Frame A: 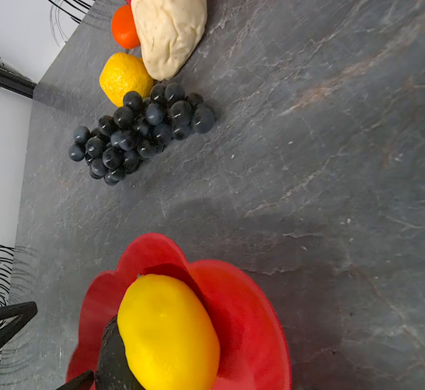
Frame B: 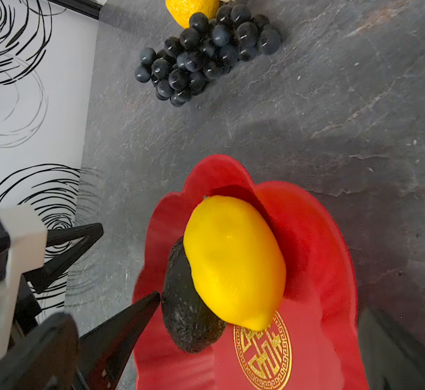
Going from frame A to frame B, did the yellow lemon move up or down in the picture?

Up

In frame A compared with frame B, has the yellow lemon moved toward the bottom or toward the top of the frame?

Toward the bottom

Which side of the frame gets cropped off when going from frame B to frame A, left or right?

Left

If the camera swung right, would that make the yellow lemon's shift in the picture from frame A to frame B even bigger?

No

